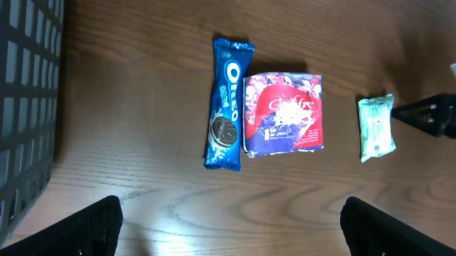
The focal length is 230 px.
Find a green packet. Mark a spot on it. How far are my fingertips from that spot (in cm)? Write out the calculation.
Where the fingertips would meet: pixel (227, 210), depth ≈ 9.5 cm
Green packet: pixel (377, 142), depth ≈ 46.5 cm
Ahead = object depth - fingertip depth = 46.5 - 9.5 = 37.0 cm
Right of the fingertips ≈ 30.1 cm
Down from the fingertips ≈ -0.5 cm
Distance = √(ahead² + right² + down²) = √(37.0² + 30.1² + (-0.5)²) = 47.7 cm
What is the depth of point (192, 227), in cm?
37.3
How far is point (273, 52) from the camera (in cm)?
38.9
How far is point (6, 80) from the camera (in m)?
0.158
